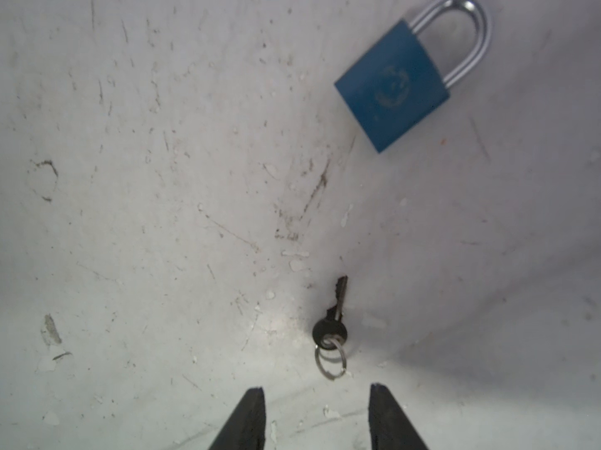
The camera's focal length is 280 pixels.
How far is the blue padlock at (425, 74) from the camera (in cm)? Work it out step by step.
Physical size: about 2.5 cm
Endpoints: (389, 30), (446, 100)
Size in the image = sqrt((446 - 389)^2 + (100 - 30)^2) = 90 px
Depth = focal length * physical size / size in the image = 280 * 2.5 / 90 = 7.8 cm
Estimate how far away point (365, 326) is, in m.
0.110
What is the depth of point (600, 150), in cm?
7.8
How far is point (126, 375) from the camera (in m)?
0.157
